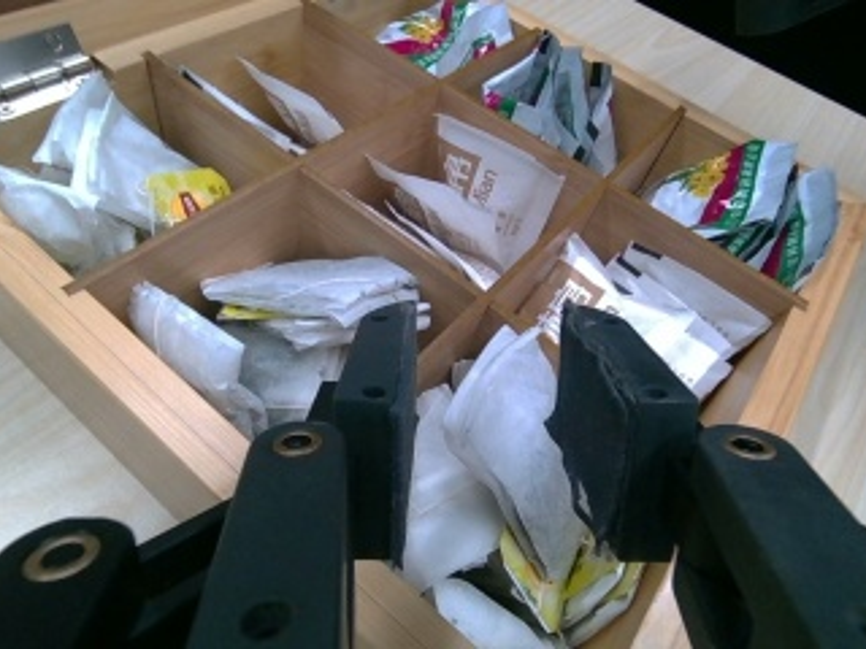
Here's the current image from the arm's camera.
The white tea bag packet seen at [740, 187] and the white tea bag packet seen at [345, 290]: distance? Around 0.152m.
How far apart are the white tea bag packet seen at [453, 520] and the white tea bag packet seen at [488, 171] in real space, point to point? About 0.123m apart.
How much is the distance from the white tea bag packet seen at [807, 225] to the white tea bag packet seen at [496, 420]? That's roughly 0.144m.
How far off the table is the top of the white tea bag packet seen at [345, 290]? It reaches 0.084m.
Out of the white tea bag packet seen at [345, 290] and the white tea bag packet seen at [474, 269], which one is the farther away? That would be the white tea bag packet seen at [474, 269].
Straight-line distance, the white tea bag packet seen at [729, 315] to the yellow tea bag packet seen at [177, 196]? About 0.172m, straight-line.
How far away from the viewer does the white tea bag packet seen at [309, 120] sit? Somewhere near 0.205m.
